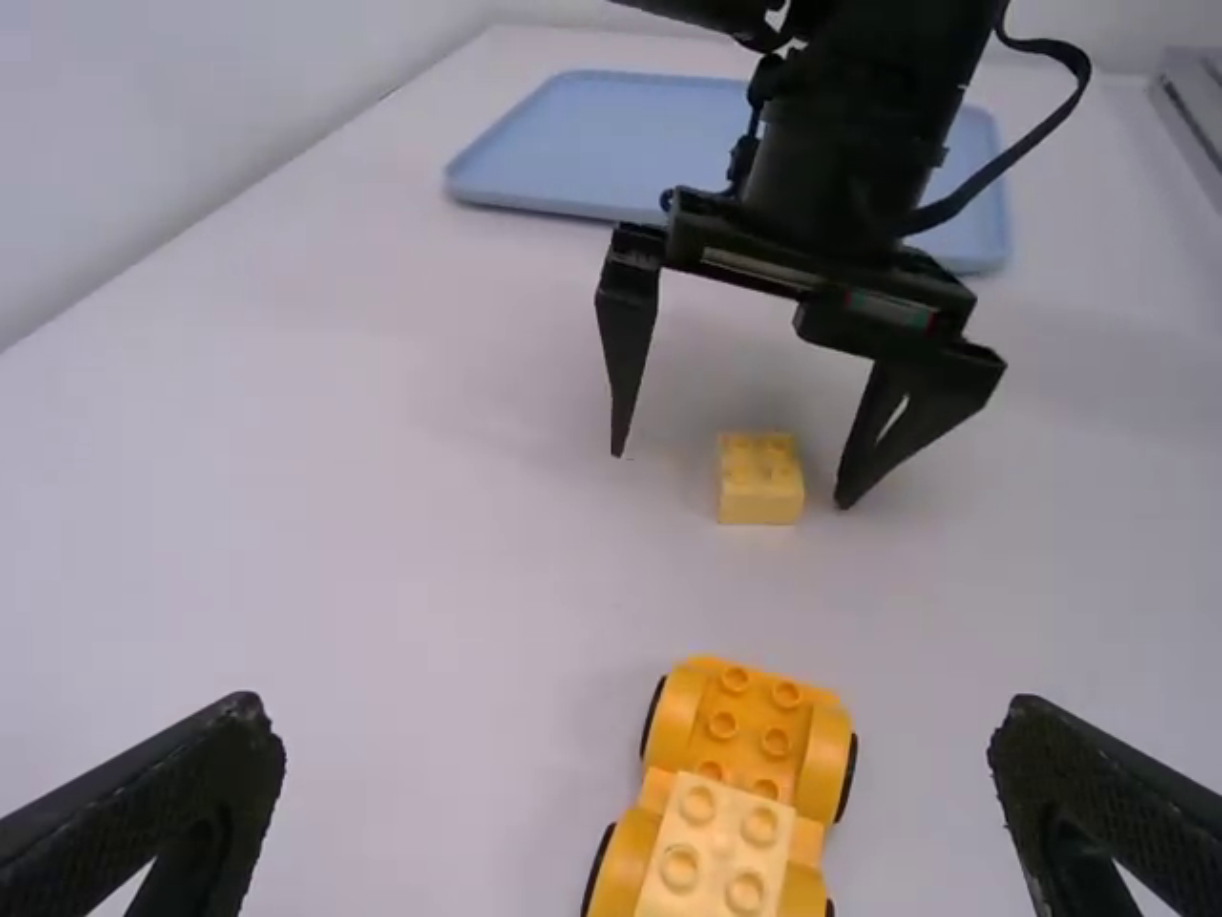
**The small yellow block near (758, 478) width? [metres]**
I'd say 0.034 metres.

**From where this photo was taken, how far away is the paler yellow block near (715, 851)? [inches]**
I'd say 7.1 inches.

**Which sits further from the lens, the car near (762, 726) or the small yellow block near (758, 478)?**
The small yellow block is further.

